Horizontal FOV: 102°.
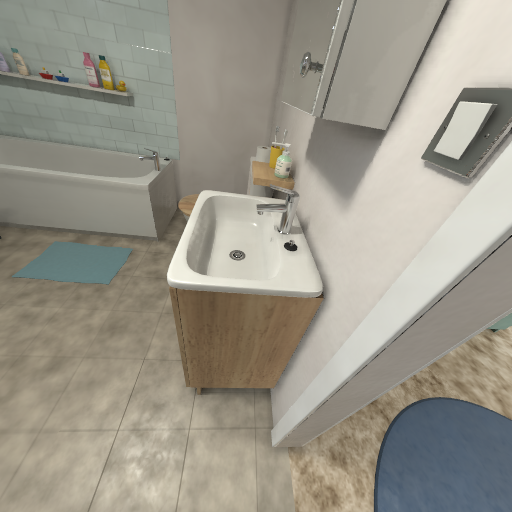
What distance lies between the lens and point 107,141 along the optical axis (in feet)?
6.56

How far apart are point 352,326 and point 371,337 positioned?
8.1 cm

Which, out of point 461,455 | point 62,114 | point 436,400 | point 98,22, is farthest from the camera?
point 62,114

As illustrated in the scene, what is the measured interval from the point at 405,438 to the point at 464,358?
0.85 meters

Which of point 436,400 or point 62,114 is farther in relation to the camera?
point 62,114

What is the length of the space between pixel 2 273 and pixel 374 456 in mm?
2494

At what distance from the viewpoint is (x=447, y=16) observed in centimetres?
30.0

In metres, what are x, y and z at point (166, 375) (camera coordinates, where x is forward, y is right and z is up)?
(1.099, -0.477, -0.637)

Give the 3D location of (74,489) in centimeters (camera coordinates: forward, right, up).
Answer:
(76.8, -67.6, -86.9)

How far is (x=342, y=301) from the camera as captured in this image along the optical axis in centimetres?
50.5

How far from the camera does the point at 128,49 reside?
5.275 feet

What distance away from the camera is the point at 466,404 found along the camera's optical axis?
1209mm

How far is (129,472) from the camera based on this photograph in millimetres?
820

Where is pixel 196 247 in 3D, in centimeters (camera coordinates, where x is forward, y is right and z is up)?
(75.7, -21.8, 3.1)

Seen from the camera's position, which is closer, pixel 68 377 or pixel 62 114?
pixel 68 377

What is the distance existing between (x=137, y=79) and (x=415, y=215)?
7.675 ft

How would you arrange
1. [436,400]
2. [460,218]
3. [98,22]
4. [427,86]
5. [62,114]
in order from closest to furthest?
[460,218] < [427,86] < [436,400] < [98,22] < [62,114]

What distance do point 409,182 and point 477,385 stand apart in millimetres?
1786

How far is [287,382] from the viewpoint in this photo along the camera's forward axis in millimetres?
854

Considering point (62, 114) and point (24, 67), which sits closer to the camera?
point (24, 67)

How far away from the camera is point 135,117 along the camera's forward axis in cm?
188.7

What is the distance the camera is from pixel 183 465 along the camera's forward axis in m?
0.86

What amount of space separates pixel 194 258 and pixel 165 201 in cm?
156.0
